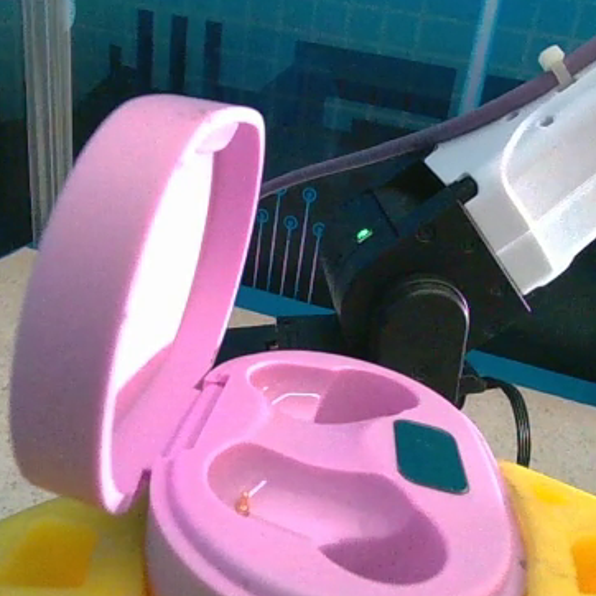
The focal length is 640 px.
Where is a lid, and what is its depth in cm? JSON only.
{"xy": [137, 269], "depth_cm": 5.0}
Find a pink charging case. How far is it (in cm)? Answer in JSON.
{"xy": [331, 522], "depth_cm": 6.5}
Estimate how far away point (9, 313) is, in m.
0.656
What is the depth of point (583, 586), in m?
0.066
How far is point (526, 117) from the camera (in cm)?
23.3
